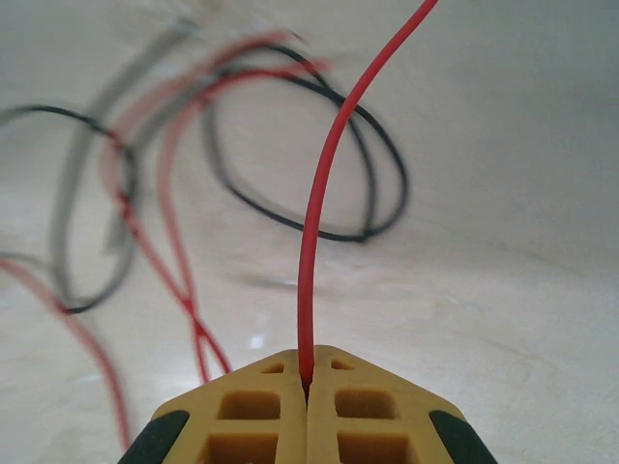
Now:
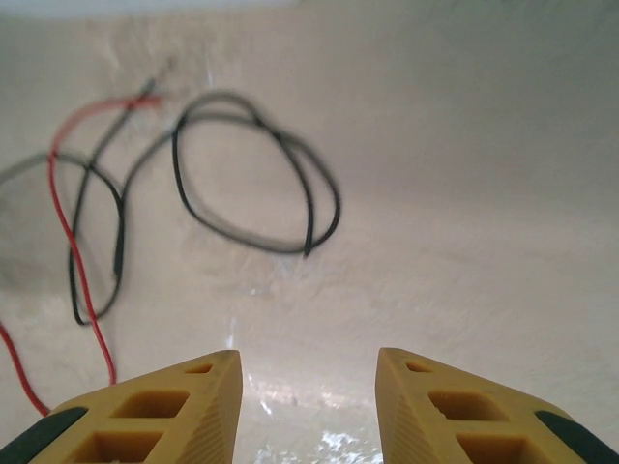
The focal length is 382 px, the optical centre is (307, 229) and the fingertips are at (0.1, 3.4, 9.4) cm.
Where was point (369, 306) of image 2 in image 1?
[432, 308]
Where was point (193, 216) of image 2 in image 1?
[225, 188]
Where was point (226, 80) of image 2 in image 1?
[278, 27]
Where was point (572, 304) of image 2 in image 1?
out of view
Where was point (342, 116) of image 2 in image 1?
[419, 84]
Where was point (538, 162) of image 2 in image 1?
out of view
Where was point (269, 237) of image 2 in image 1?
[318, 218]
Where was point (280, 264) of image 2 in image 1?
[328, 251]
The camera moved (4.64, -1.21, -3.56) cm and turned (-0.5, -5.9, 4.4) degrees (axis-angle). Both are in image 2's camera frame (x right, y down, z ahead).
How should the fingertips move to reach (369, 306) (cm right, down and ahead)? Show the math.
Same point in image 1: (432, 308)
Lens distortion: small
Corrected for the turn = (432, 308) rotated by (0.5, 5.9, -4.4) degrees = (483, 296)
Disparity in x = 483 − 369 = 114 px
Pixels from centre = 483 − 307 = 176 px
Depth = (focal length × move right − pixels from centre × move ahead) ÷ disparity = (382 × 4.64 − 176 × (-3.56)) ÷ 114 = (1772.48 − (-626.56)) ÷ 114 = 2399.04 ÷ 114 = 21.0 cm
Right of the camera = (x − centre x) × depth ÷ focal length = (369 − 307) × 21.0 ÷ 382 = 3.4 cm
Down from the camera = (y − centre y) × depth ÷ focal length = (306 − 229) × 21.0 ÷ 382 = 4.2 cm
From the fingertips = (right, down, depth) − fingertips = (3.4, 4.2, 21.0) − (0.1, 3.4, 9.4) = (3.3, 0.8, 11.6) cm
Between the fingers? no
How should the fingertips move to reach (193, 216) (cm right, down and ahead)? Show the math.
Same point in image 1: (225, 188)
Lens distortion: small
Corrected for the turn = (225, 188) rotated by (0.5, 5.9, -4.4) degrees = (262, 190)
Disparity in x = 262 − 193 = 69 px
Pixels from centre = 262 − 307 = -45 px
Depth = (focal length × move right − pixels from centre × move ahead) ÷ disparity = (382 × 4.64 − (-45) × (-3.56)) ÷ 69 = (1772.48 − 160.2) ÷ 69 = 1612.28 ÷ 69 = 23.4 cm
Right of the camera = (x − centre x) × depth ÷ focal length = (193 − 307) × 23.4 ÷ 382 = -7.0 cm
Down from the camera = (y − centre y) × depth ÷ focal length = (216 − 229) × 23.4 ÷ 382 = -0.8 cm
From the fingertips = (right, down, depth) − fingertips = (-7.0, -0.8, 23.4) − (0.1, 3.4, 9.4) = (-7.1, -4.2, 14.0) cm
Between the fingers? no
